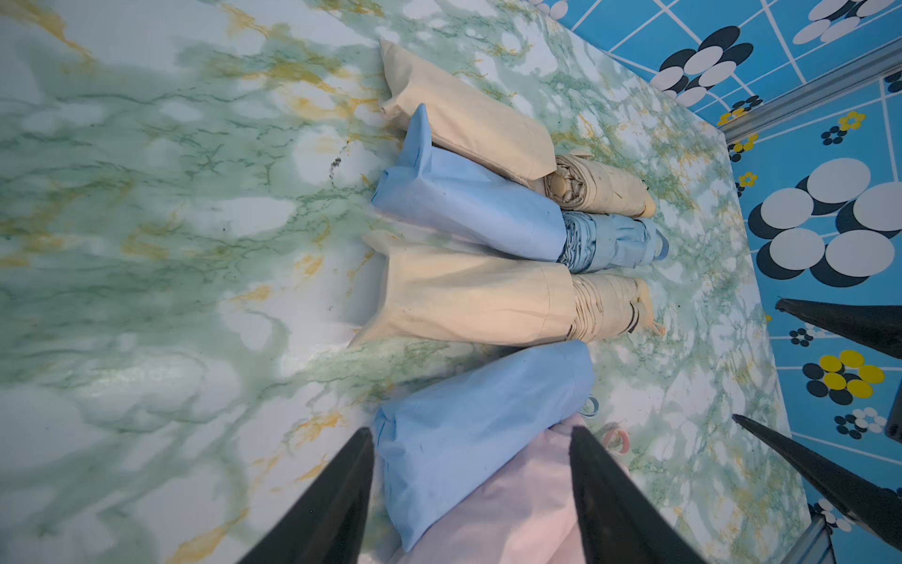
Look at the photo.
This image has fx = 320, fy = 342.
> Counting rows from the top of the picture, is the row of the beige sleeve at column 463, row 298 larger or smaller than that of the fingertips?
smaller
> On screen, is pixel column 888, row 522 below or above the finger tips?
below
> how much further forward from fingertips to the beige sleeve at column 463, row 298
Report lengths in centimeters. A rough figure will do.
12 cm
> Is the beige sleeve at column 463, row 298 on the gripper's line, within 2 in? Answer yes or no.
yes
